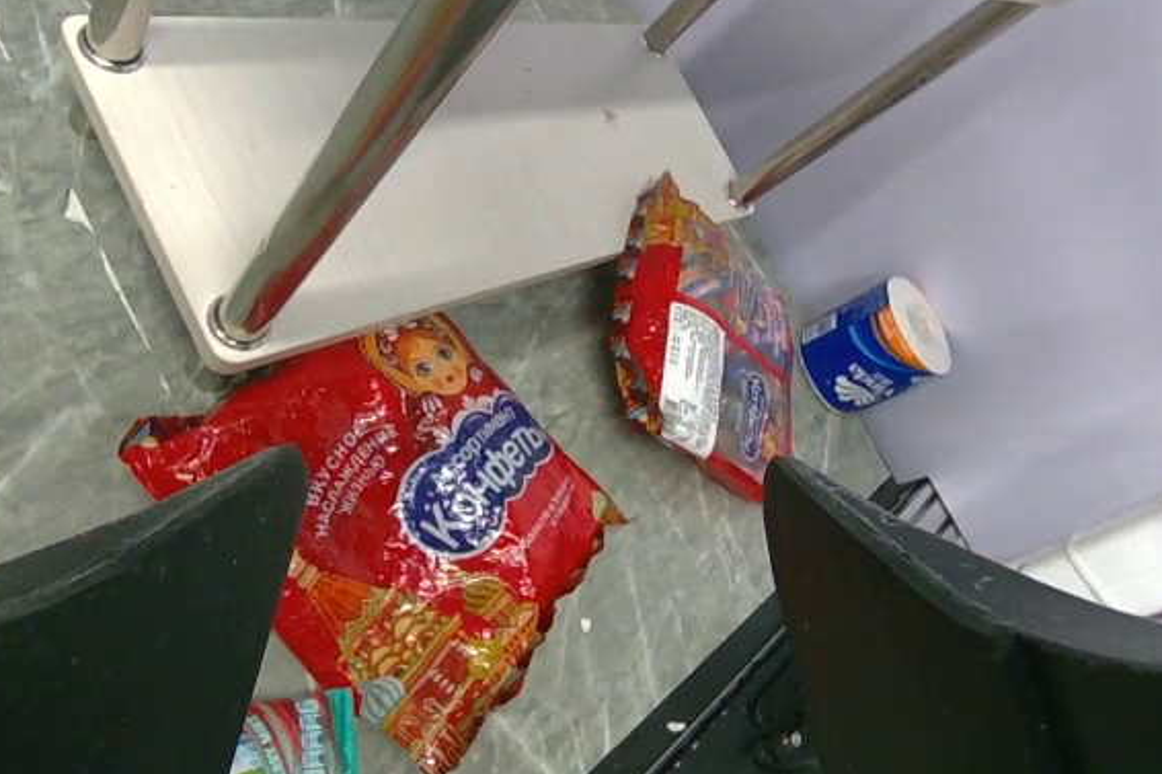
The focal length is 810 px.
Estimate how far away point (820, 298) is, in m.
0.856
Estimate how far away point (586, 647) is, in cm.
51.8
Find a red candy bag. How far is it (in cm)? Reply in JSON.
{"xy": [448, 528], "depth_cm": 44.0}
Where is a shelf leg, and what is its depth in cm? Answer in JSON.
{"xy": [986, 19], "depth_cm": 53.2}
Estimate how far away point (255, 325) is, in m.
0.377
